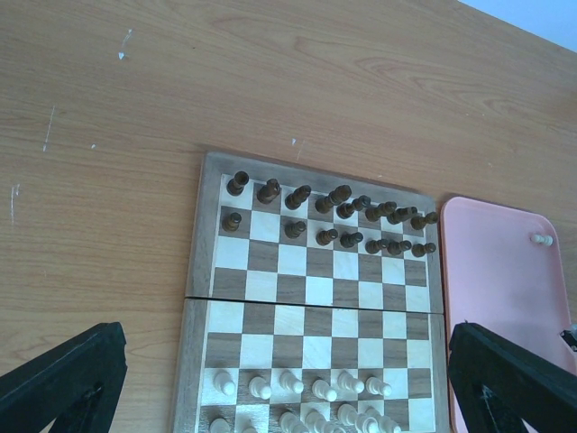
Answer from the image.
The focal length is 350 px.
lateral/vertical alignment correction for the cream-white pawn at [323, 391]
A: 0.034 metres to the left, 0.213 metres up B: 0.034 metres to the right, 0.213 metres up C: 0.034 metres to the right, 0.213 metres down D: 0.034 metres to the left, 0.213 metres down
-> C: 0.034 metres to the right, 0.213 metres down
How far forward is the cream-white pawn at [323, 391], measured from the fingertips along where the gripper points?
A: 0.072 metres B: 0.158 metres C: 0.107 metres
-> B: 0.158 metres
If the gripper were to line up with the board at [275, 302], would it shift left or right?
A: left B: right
-> A: left
